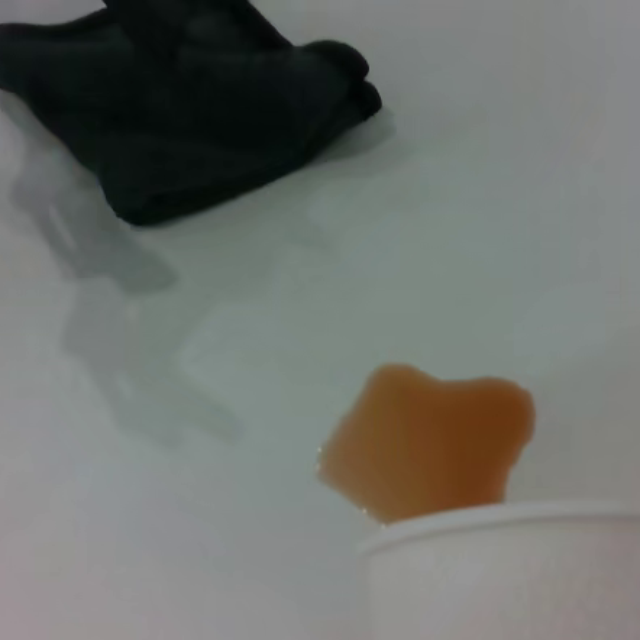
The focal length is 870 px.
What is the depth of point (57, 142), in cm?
32.2
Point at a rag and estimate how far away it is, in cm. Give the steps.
Location: (197, 109)
Endpoints: (50, 130), (364, 60)
Size in pixels = sqrt((364 - 50)**2 + (130 - 60)**2) = 322 px
Physical size ~ 11.2 cm
Depth = focal length * physical size / size in pixels = 870 * 11.2 / 322 = 30.3 cm
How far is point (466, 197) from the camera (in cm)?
28.7
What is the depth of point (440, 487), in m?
0.237
